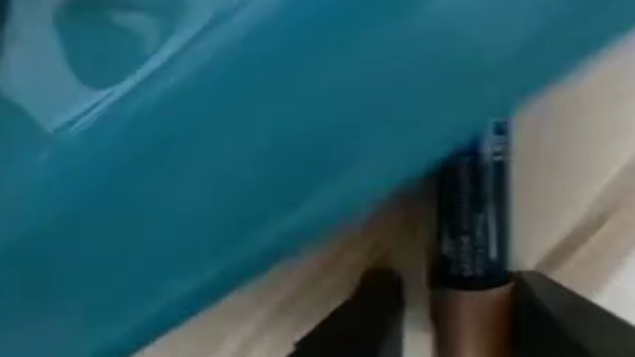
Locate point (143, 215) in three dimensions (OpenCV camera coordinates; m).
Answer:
(-0.028, 0.006, 0.108)

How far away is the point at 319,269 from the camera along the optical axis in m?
0.108

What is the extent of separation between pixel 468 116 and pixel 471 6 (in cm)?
1.7

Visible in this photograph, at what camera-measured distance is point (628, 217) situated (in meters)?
0.101

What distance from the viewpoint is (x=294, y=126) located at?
4.01 inches

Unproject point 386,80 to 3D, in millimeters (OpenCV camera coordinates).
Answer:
(11, -15, 98)

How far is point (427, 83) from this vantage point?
0.097m

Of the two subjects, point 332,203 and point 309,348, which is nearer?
point 309,348

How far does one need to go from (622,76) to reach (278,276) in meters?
0.067

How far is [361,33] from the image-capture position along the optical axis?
9.9cm

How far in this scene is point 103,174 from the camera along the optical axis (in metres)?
0.108

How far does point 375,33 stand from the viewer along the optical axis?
98 mm

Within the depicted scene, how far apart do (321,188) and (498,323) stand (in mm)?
35

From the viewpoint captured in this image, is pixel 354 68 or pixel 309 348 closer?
pixel 309 348

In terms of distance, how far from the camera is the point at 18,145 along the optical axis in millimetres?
109

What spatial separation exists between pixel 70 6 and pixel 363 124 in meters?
0.049

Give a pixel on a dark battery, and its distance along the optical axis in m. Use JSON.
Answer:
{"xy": [471, 255], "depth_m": 0.093}
